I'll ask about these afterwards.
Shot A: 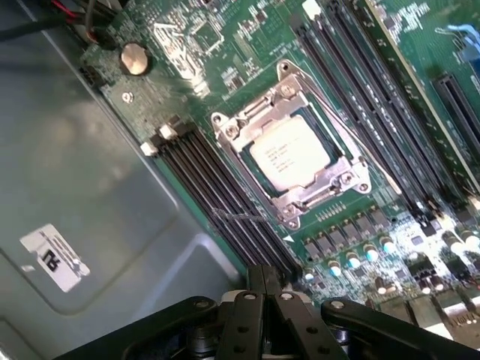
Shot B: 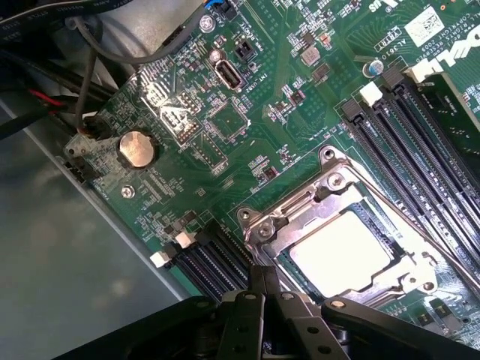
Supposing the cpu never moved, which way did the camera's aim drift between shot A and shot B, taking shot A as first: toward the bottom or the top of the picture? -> The top
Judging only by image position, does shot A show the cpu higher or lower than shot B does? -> Higher
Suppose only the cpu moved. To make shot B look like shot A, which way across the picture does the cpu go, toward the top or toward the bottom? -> Toward the top
